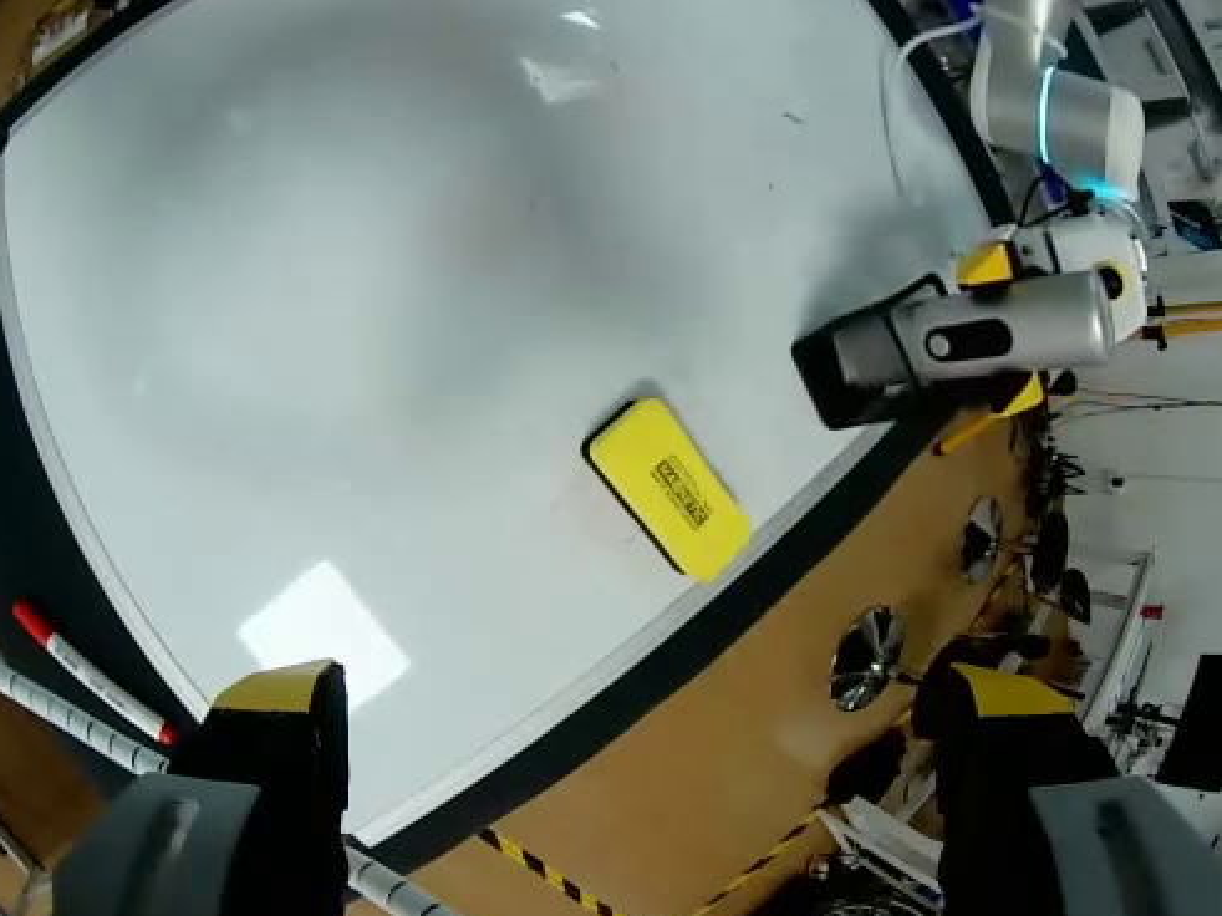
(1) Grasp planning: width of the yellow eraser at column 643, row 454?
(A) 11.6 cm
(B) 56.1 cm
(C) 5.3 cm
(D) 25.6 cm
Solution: (C)
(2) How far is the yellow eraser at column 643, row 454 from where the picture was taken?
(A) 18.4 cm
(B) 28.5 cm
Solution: (B)
